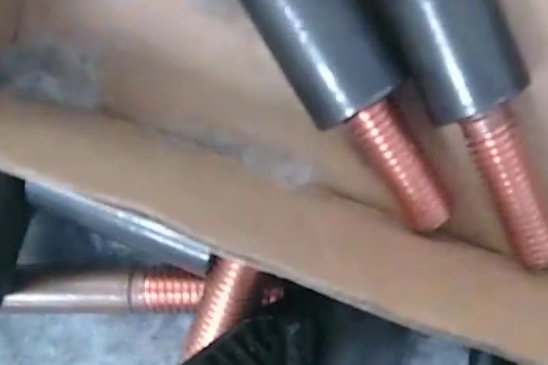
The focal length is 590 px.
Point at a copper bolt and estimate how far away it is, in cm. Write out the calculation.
Location: (492, 133)
Opposite edges: (484, 114), (543, 268)
Span in the image = √((543 − 484)² + (268 − 114)²) = 165 px
True span ≈ 3.1 cm
Depth = focal length × true span ÷ span in the image = 590 × 3.1 ÷ 165 = 11.1 cm
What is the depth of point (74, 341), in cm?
12.8
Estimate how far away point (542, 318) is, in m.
0.096
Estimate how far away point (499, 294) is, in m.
0.099
